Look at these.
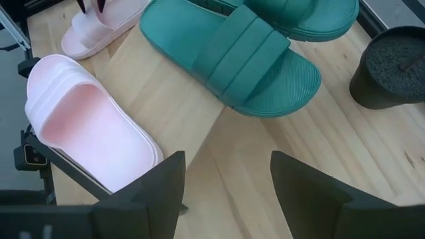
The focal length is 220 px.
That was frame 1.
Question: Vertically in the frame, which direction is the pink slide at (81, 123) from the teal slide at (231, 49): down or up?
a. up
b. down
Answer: b.

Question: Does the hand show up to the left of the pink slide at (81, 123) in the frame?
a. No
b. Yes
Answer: a.

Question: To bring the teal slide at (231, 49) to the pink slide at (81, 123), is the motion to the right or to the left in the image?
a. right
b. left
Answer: b.

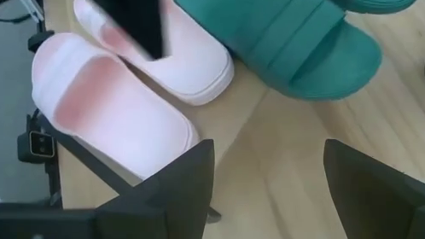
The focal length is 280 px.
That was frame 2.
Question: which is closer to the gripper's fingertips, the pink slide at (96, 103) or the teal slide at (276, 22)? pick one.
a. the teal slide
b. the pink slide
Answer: a.

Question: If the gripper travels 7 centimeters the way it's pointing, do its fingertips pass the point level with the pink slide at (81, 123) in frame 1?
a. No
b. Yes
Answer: a.

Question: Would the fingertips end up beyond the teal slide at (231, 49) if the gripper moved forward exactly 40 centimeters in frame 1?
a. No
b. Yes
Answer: b.

